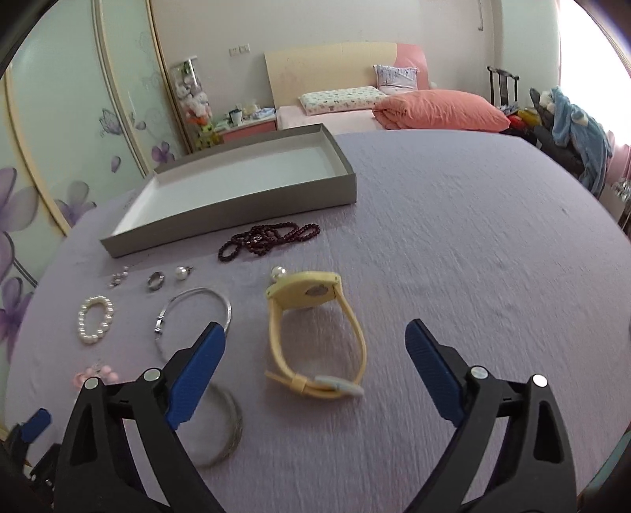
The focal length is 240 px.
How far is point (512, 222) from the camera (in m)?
0.201
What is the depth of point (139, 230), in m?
0.225
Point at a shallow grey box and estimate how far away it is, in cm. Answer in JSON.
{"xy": [329, 191], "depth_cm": 23.3}
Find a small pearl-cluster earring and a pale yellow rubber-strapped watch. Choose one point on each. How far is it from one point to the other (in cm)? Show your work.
Small pearl-cluster earring: pixel (117, 278), depth: about 21.7 cm
Pale yellow rubber-strapped watch: pixel (305, 289), depth: about 14.3 cm
Offset in the image plane: about 22.8 cm
Depth offset = 21.7 - 14.3 = 7.4 cm
Total distance = sqrt(offset in the image plane^2 + depth offset^2) = sqrt(22.8^2 + 7.4^2) = 24.0 cm
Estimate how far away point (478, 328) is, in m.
0.137
